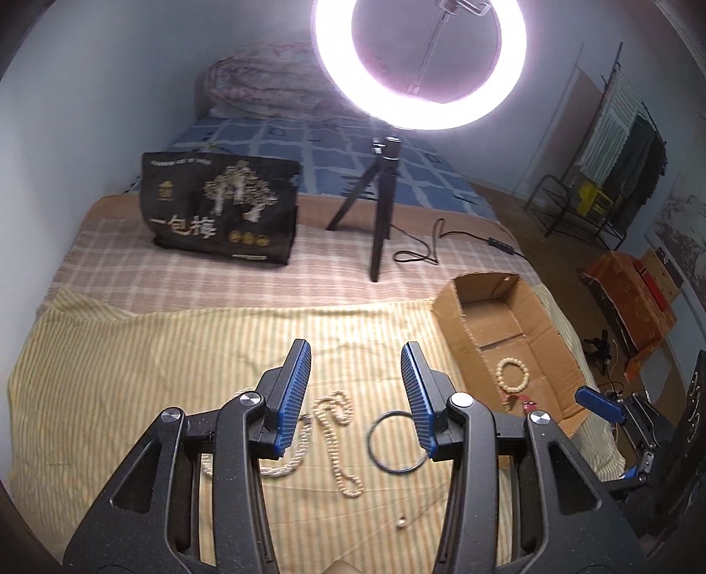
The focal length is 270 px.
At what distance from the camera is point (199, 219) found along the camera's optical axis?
0.317 metres

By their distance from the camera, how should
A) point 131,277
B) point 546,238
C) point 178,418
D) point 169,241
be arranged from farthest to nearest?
point 546,238, point 169,241, point 131,277, point 178,418

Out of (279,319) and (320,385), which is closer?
(320,385)

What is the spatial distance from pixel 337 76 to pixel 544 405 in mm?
500

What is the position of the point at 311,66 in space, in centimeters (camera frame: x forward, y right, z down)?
(74.3, -15.0, -75.0)

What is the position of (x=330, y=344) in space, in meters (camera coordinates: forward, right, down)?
(0.308, -0.027, 0.077)

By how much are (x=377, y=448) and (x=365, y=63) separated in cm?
40.0

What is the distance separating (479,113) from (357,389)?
37.5cm

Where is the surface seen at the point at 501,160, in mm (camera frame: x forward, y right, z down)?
(1700, 1113, -890)

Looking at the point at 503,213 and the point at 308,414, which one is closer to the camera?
the point at 308,414

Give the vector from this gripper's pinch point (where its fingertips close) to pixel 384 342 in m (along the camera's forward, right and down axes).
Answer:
(0.196, 0.038, 0.044)

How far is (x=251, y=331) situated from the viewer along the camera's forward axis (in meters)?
0.293

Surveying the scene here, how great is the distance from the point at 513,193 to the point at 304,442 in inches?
92.31

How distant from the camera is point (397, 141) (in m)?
0.317

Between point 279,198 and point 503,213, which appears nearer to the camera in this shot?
point 279,198

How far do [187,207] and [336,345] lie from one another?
0.265 meters

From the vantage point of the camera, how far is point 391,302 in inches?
14.46

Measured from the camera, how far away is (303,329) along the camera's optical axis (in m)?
0.314

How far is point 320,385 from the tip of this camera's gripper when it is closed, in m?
0.166

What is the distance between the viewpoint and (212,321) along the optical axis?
11.32 inches

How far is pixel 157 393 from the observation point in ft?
0.689

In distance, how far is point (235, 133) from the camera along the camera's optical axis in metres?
0.735

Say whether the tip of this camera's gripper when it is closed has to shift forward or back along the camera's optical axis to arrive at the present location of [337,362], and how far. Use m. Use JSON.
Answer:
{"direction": "forward", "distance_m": 0.165}

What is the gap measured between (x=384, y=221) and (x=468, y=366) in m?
0.224

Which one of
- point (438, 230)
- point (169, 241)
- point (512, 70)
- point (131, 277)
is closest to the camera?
point (512, 70)

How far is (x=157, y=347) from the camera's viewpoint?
24.2cm

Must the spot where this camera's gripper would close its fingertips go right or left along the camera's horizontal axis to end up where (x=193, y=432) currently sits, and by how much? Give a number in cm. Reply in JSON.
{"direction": "left", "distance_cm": 4.7}
